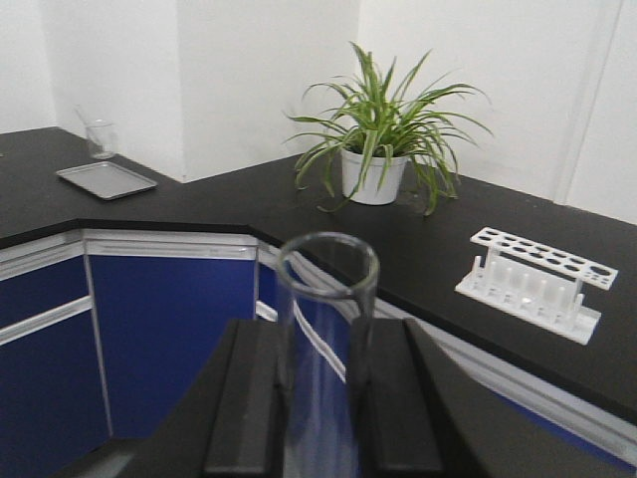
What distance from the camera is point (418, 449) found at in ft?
0.264

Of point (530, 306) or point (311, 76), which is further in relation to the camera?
point (311, 76)

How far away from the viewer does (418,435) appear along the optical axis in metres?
0.084

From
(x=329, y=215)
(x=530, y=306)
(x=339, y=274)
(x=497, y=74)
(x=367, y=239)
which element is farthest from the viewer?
(x=497, y=74)

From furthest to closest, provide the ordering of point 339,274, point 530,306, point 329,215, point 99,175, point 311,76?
1. point 311,76
2. point 99,175
3. point 329,215
4. point 530,306
5. point 339,274

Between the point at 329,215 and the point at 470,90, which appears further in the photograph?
the point at 470,90

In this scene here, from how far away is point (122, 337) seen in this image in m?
1.222

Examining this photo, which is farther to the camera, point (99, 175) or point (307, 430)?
point (99, 175)

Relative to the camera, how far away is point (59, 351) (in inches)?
45.30

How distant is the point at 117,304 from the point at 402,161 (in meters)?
0.766

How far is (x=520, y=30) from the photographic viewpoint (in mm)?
1314

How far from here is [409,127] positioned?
1166 millimetres

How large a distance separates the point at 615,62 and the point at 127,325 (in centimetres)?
134.0

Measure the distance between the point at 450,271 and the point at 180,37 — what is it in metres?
0.798

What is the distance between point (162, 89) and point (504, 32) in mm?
913

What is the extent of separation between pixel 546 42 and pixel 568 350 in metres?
0.864

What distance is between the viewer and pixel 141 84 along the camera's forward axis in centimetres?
127.6

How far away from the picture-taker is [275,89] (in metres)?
1.427

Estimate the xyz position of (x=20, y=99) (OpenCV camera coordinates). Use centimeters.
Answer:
(-94.9, -39.8, 157.9)

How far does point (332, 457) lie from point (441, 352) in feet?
0.105

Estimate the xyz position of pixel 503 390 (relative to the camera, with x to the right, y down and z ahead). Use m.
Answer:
(0.302, 0.274, 0.814)

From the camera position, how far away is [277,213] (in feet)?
3.787

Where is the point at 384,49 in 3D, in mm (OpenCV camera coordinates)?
(212, -562, 1590)
